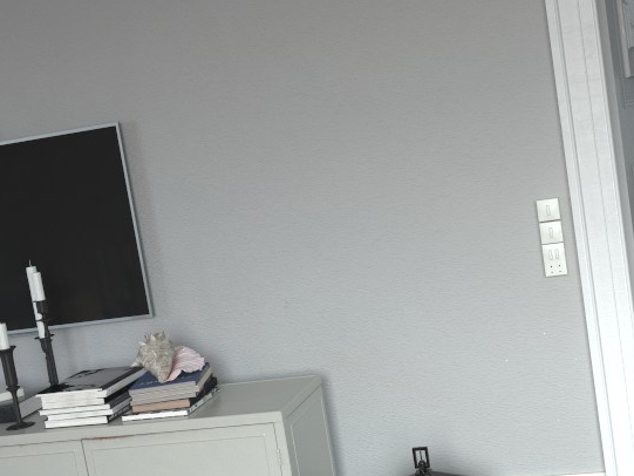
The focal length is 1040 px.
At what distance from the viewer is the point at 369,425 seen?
3140mm

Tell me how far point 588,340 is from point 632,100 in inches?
30.3

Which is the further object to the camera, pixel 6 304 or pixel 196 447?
pixel 6 304

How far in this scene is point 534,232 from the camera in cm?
294

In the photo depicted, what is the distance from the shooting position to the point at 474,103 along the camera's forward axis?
9.63 ft

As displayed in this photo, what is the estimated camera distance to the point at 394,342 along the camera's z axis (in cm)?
309

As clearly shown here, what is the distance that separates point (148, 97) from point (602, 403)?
5.33 ft

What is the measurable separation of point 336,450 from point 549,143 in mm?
1127

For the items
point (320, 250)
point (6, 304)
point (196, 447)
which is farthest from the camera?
point (6, 304)

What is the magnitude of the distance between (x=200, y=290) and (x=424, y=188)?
30.4 inches

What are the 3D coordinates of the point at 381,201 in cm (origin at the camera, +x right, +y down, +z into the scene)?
(19, -11, 305)

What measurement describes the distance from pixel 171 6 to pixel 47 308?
38.0 inches

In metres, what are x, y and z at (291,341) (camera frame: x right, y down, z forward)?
(-0.08, 0.32, 3.17)

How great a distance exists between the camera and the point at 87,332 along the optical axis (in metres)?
3.36

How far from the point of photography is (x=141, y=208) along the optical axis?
3.25 metres

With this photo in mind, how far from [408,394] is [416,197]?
592 millimetres

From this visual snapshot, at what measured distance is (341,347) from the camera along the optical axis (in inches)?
123

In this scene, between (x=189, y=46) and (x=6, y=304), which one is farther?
(x=6, y=304)

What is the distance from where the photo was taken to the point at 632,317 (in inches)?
113

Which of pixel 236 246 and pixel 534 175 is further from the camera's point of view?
pixel 236 246

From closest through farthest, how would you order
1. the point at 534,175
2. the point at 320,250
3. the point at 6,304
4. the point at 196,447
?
1. the point at 196,447
2. the point at 534,175
3. the point at 320,250
4. the point at 6,304

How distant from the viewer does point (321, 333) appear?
10.3ft

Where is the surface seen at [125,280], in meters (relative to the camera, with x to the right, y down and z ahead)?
(-0.59, 0.13, 3.25)
